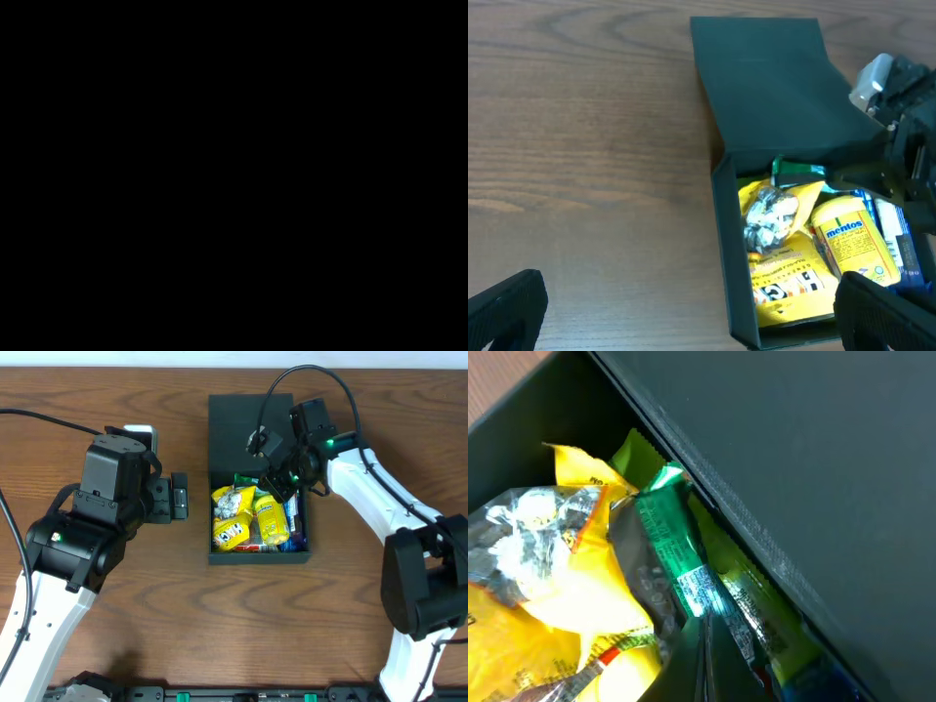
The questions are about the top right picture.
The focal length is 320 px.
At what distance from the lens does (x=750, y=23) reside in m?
0.47

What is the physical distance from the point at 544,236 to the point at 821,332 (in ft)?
0.98

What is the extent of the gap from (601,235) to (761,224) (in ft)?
0.57

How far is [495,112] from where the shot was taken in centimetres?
36.8

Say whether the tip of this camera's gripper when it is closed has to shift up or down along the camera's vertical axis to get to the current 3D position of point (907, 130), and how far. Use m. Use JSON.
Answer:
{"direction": "up", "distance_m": 0.069}

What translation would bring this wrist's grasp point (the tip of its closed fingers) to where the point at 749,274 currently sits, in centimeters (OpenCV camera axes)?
(4.6, 5.3, 18.5)

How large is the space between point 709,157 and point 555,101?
0.672 feet

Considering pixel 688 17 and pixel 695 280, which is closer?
pixel 695 280

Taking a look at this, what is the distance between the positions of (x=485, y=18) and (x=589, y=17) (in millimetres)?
134

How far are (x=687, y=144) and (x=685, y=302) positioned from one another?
0.19 m

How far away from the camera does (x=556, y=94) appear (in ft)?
1.28

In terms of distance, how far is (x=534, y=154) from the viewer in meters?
0.36

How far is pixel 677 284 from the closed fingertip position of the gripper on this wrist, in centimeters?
26.8

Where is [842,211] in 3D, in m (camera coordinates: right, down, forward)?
(0.143, 0.037, 0.327)

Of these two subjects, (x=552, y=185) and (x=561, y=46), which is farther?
(x=561, y=46)

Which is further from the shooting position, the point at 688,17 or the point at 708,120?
the point at 688,17

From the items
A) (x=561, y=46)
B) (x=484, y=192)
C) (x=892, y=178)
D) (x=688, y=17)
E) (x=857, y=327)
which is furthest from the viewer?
(x=688, y=17)

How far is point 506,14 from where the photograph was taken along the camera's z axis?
16.18 inches

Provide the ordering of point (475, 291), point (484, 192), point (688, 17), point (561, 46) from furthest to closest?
point (688, 17), point (561, 46), point (484, 192), point (475, 291)

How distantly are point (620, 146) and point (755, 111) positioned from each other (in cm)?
16.6

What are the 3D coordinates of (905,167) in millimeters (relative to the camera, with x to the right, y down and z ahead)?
(157, -6, 249)

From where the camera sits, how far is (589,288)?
0.33 metres

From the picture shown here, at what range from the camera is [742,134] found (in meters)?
0.33

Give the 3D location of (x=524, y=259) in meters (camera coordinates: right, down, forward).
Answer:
(-0.190, 0.090, 0.327)

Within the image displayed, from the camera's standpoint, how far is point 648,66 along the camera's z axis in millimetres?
423

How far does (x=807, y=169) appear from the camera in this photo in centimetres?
33.6

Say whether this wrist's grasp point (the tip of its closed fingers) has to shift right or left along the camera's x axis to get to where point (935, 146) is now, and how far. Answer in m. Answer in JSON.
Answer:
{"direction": "right", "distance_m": 0.178}
